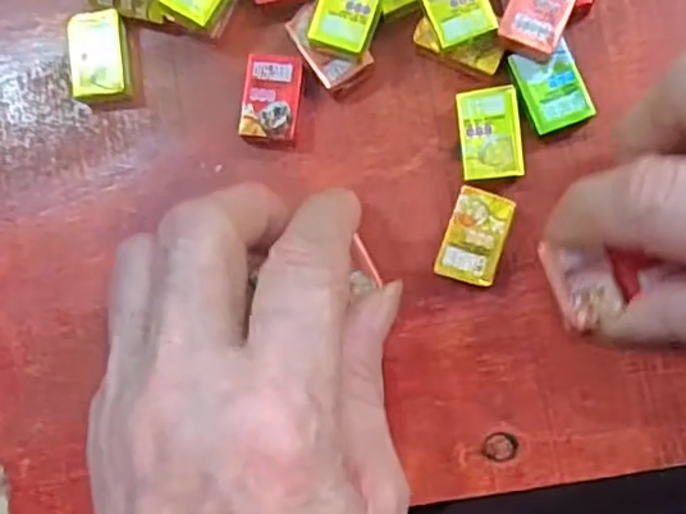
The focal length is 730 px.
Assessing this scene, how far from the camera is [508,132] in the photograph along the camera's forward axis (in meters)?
0.20

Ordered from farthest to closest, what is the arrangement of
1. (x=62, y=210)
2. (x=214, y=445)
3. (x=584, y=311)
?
(x=62, y=210), (x=584, y=311), (x=214, y=445)

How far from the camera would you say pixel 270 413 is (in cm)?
14.6

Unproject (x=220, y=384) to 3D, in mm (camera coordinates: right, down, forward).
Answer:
(-25, 26, 149)

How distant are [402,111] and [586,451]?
11.0 cm

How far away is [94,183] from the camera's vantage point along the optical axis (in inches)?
8.86

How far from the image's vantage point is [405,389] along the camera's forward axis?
8.16 inches

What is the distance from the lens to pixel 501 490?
204 mm

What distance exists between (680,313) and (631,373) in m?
0.03

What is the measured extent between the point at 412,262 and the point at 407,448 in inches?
2.07

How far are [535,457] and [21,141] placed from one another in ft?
0.59

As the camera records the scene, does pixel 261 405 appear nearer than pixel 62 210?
Yes

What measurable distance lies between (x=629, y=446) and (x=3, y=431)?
18.2cm

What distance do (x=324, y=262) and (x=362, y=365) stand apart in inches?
1.37

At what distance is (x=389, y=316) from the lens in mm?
198

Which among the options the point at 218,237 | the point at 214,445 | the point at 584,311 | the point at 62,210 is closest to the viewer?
the point at 214,445

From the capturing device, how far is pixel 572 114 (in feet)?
0.67

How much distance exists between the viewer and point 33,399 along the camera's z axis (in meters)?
0.22

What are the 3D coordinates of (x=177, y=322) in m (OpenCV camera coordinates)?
(-0.036, 0.014, 0.160)

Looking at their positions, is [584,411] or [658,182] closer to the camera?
[658,182]

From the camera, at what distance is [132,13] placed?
0.22 metres

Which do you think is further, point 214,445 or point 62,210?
point 62,210

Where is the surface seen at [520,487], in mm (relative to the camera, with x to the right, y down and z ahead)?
(49, 64, 203)
